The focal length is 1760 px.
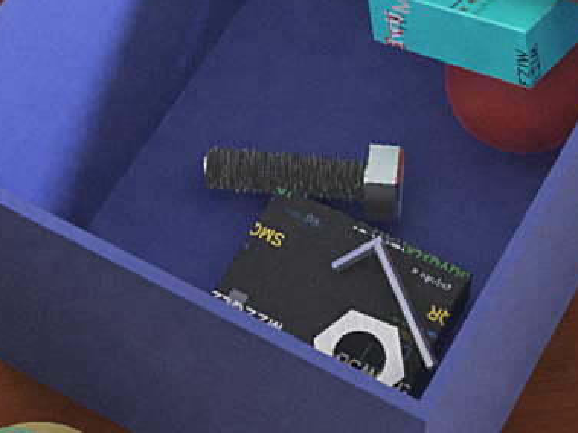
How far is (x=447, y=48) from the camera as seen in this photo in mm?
689

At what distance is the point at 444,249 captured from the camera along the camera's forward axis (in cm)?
74.4

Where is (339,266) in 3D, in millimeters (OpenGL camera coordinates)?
(20, -20, -708)

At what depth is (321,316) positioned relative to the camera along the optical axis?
0.703 m

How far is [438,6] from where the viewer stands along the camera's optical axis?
0.678 metres

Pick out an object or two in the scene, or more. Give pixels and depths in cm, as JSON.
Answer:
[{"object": "hex key", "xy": [397, 290], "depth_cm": 69.3}, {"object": "bolt", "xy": [313, 176], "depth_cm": 73.7}]

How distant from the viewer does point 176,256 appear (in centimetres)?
74.8

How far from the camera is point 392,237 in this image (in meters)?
0.719

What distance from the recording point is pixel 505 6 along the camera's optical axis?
2.200ft

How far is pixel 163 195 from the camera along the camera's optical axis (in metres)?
0.762
